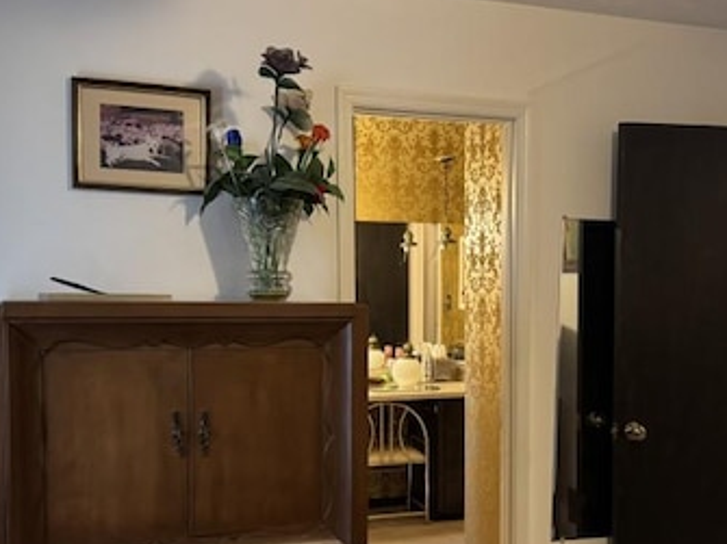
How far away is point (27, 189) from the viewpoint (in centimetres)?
288

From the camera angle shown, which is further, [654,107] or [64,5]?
[654,107]

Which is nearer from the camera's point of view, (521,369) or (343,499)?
(343,499)

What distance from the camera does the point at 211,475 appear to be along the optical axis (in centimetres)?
256

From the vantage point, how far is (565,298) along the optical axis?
3.45m

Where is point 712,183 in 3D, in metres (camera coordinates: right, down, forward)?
(1.32, -0.34, 3.45)

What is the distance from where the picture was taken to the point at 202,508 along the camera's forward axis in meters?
2.55

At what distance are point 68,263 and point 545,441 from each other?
70.3 inches

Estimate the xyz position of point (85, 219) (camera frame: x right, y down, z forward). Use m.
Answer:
(-0.84, -0.15, 2.93)

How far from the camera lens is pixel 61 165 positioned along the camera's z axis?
2920mm

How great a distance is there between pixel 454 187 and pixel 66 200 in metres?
3.31

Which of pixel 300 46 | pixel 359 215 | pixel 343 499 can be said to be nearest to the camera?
pixel 343 499

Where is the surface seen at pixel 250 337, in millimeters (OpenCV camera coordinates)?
(-311, 184, 2609)

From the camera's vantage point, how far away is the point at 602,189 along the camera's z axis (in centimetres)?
350

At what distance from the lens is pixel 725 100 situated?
366 centimetres

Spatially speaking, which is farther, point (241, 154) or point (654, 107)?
point (654, 107)

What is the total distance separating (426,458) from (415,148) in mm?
1924

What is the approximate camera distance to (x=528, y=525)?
337 cm

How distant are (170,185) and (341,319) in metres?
0.75

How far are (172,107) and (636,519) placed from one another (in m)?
2.18

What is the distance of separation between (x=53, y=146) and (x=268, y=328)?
90 cm

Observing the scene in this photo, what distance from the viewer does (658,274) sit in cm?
340

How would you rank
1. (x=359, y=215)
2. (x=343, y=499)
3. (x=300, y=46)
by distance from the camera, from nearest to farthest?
(x=343, y=499), (x=300, y=46), (x=359, y=215)
